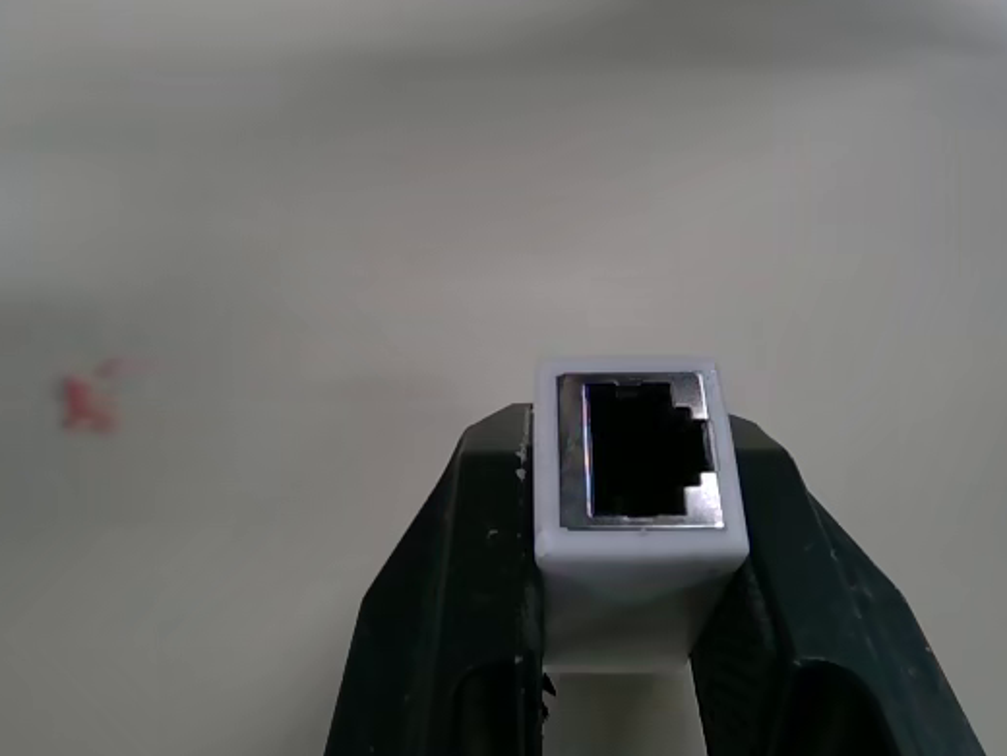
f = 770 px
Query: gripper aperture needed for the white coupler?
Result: Roughly 0.018 metres
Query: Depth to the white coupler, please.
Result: Roughly 0.066 metres
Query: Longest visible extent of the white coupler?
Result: Roughly 0.034 metres
